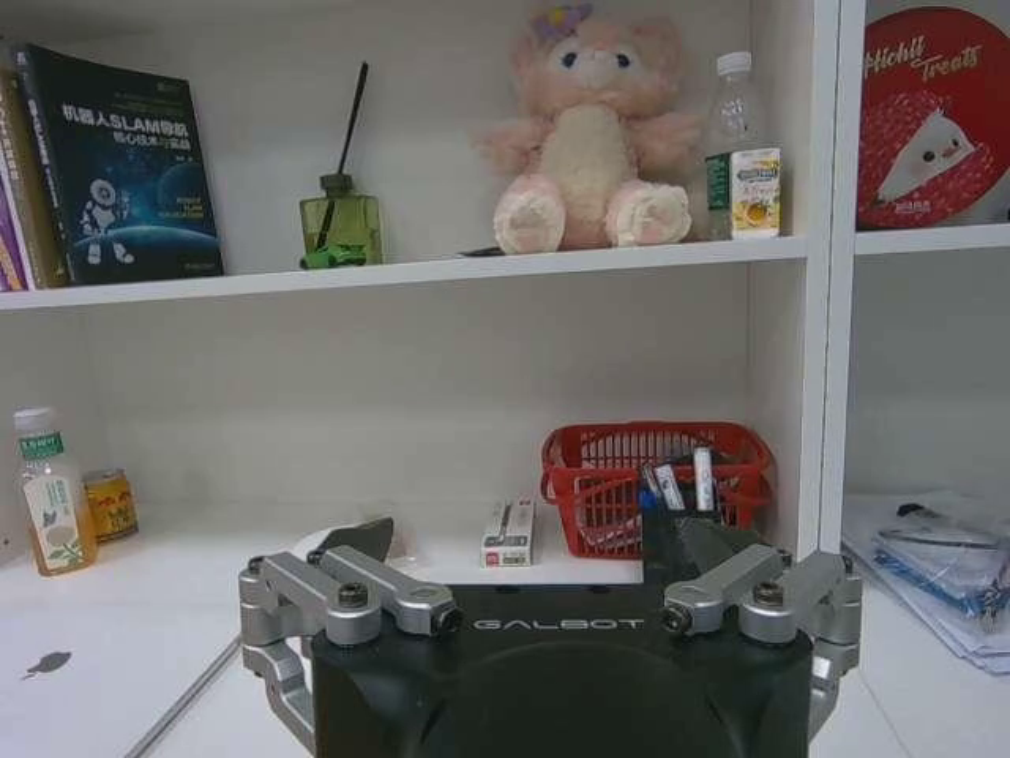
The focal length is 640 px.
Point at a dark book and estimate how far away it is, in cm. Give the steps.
Position in the image: (120, 158)
Edge pixels: (43, 174), (199, 144)
Size in the image = √((199 − 43)² + (174 − 144)²) = 159 px
Physical size ≈ 19.4 cm
Distance from the camera = focal length × physical size ÷ size in the image = 640 × 19.4 ÷ 159 = 78.1 cm
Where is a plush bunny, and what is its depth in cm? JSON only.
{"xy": [597, 130], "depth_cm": 68.0}
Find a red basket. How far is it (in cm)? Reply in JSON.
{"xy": [587, 493], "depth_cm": 70.0}
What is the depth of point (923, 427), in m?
0.80
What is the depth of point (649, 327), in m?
0.83
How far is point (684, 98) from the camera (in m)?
0.75
